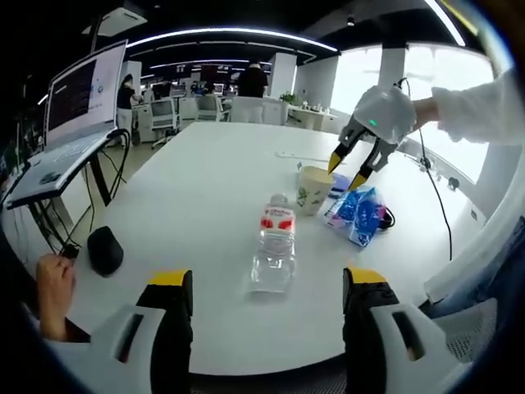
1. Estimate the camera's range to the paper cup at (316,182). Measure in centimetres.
29.7 cm
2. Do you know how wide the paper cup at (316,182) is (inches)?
2.2 in
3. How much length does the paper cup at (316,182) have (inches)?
3.8 in
